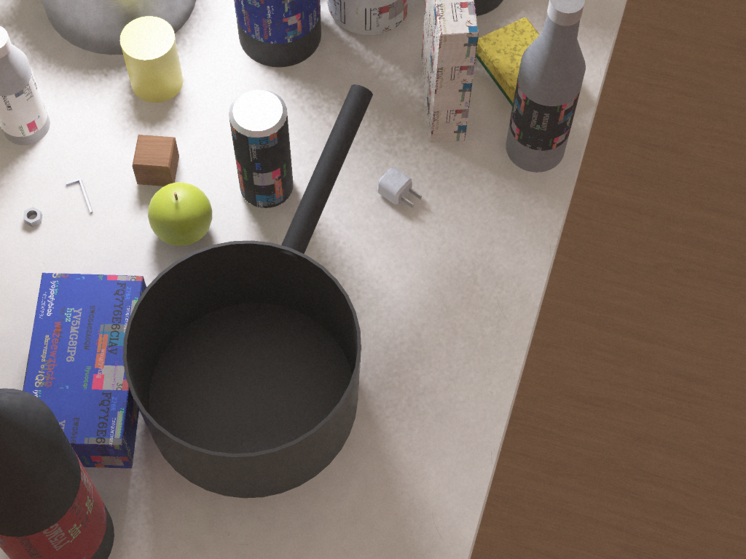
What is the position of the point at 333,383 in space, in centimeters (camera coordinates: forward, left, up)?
(120.6, 3.7, -9.5)

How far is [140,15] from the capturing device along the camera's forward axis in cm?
133.3

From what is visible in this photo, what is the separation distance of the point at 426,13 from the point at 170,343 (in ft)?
1.33

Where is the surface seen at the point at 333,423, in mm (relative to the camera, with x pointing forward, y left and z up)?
(1092, 33, -120)

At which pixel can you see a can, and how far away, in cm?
[261, 148], 119.5 cm

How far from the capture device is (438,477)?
1169mm

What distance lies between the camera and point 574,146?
133.2 centimetres

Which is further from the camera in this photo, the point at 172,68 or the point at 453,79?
the point at 172,68

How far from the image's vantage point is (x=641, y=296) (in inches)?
90.75

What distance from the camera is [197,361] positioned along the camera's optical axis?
1.21 m

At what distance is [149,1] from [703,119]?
1436 millimetres

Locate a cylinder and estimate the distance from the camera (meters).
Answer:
(151, 59), 1.289 meters

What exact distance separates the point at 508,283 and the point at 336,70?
0.30 metres

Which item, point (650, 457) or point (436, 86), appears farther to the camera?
point (650, 457)

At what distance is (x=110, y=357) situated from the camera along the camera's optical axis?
115.5 cm

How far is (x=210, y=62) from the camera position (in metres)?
1.38

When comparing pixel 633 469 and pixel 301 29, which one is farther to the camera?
pixel 633 469

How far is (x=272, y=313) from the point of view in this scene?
1238mm

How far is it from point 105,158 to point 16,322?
0.20 metres
